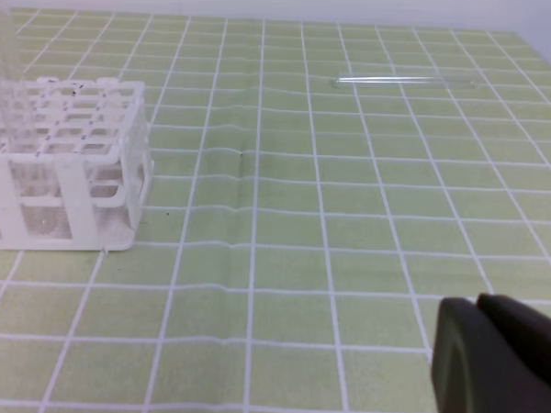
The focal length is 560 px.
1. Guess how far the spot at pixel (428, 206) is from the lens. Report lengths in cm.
40.6 centimetres
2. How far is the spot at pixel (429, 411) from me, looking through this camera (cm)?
26.5 centimetres
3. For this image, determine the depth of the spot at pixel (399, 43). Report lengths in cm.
69.2 centimetres
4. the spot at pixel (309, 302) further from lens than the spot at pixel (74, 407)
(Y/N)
Y
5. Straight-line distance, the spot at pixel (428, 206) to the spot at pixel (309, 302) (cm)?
13.6 centimetres
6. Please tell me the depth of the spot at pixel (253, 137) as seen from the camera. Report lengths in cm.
47.6 centimetres
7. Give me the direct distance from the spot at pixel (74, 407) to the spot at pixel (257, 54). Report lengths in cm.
47.3 centimetres
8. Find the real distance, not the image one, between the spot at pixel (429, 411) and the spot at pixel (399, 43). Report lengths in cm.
52.5 centimetres
